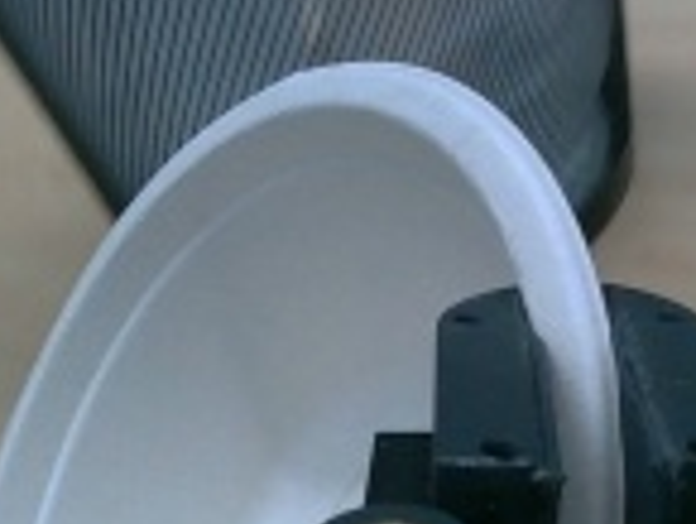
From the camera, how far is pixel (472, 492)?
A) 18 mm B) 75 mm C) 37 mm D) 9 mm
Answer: B
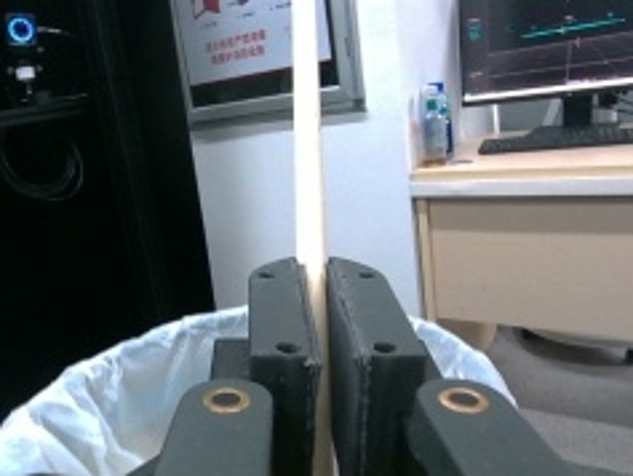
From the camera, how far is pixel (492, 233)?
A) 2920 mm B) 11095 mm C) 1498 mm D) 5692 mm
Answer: C
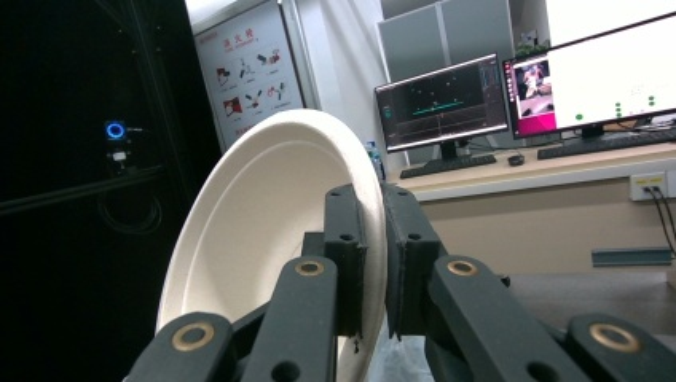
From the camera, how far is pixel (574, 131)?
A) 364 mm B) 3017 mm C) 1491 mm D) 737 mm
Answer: C
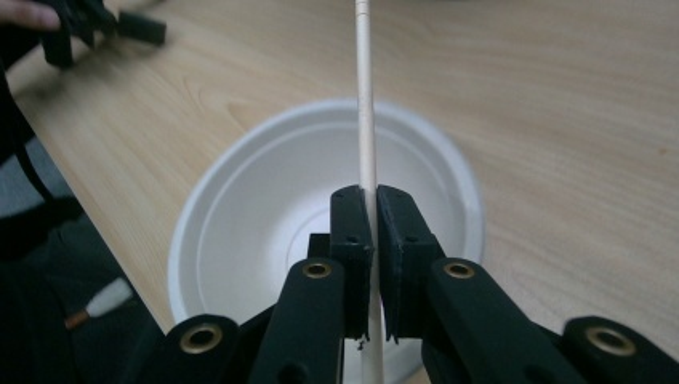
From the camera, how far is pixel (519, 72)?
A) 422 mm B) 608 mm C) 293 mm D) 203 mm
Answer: D
